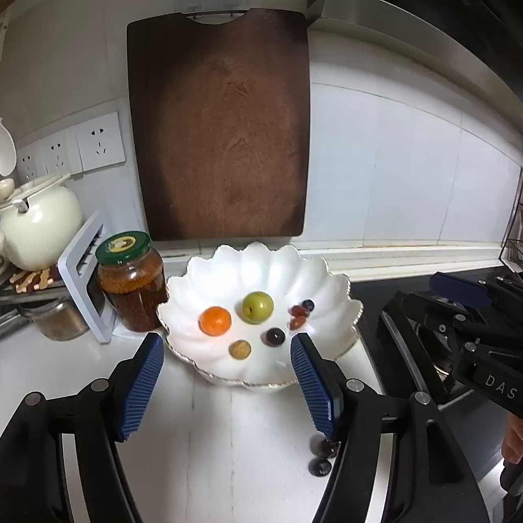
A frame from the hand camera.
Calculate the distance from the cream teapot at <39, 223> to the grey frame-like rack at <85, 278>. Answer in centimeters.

approximately 10.9 cm

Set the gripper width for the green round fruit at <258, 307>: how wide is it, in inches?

approximately 1.9 in

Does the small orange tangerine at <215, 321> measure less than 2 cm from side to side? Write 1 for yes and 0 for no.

0

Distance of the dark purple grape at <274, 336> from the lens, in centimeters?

approximately 32.8 cm

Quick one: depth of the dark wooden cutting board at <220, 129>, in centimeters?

approximately 31.7 cm

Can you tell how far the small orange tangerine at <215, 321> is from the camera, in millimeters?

approximately 347 mm

